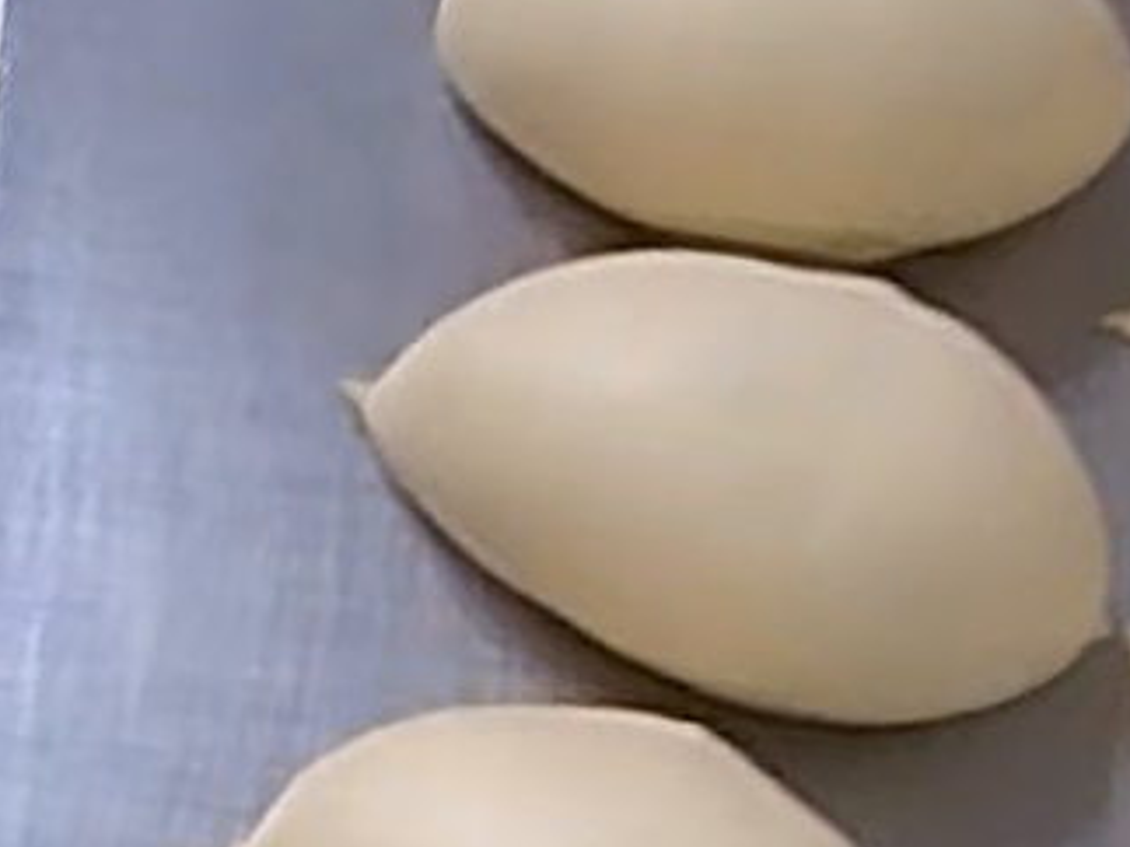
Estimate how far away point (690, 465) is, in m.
0.435
